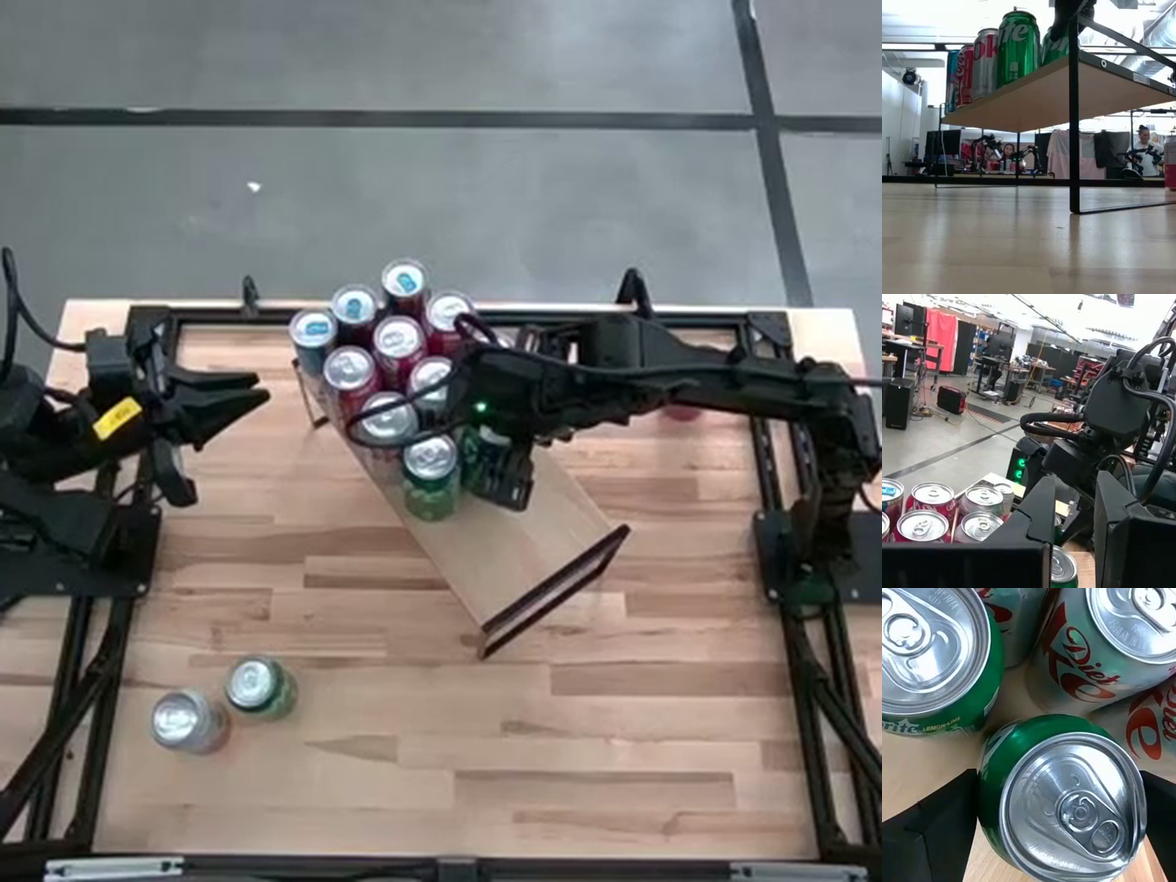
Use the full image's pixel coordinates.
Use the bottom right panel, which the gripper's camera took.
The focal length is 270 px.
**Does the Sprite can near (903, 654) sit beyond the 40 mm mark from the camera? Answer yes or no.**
yes

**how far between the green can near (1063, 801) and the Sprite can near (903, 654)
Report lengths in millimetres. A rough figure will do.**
Estimated: 68 mm.

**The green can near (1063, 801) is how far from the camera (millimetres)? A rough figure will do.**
Its depth is about 83 mm.

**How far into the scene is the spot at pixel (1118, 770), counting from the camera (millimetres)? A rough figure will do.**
Maybe 86 mm.

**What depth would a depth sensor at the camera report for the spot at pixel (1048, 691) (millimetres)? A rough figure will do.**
167 mm from the camera.

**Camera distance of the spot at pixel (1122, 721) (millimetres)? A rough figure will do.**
It's about 156 mm away.

